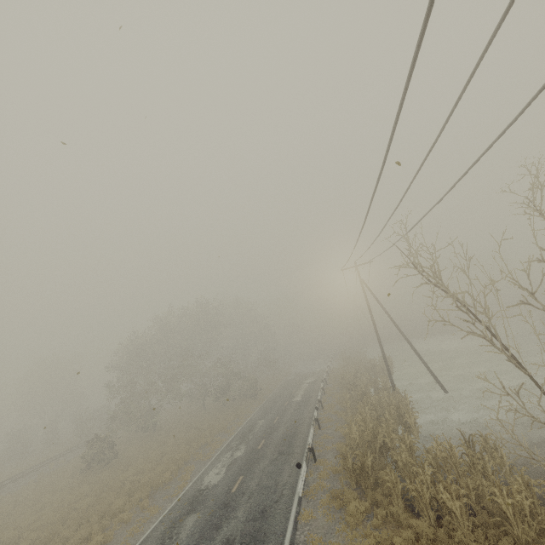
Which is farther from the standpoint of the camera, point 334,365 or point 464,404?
point 334,365

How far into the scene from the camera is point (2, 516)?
757 inches

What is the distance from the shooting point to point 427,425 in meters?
17.6

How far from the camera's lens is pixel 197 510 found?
13570mm

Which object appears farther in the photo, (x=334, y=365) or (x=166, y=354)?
(x=334, y=365)

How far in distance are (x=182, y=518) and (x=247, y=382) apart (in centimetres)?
2429

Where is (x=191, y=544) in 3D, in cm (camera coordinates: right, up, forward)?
(-334, -1118, 1120)

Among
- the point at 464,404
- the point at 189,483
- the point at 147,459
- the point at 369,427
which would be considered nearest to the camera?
the point at 369,427

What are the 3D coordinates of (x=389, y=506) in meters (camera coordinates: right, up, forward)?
(4.55, -9.07, 10.58)

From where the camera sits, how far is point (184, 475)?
60.6ft

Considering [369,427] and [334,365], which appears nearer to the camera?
[369,427]

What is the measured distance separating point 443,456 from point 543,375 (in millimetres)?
16510

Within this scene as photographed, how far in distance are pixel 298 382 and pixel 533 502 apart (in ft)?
107

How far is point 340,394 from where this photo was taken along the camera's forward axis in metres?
26.6

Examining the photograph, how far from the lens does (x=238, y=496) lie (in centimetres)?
1382

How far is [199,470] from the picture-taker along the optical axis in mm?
18891

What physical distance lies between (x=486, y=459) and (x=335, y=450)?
28.4 ft

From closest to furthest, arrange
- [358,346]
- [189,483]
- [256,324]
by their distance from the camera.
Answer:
[189,483] → [256,324] → [358,346]

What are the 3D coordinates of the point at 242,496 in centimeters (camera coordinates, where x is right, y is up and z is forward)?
(-153, -1134, 1382)

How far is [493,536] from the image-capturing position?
8.38 m

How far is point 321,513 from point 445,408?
13116 mm
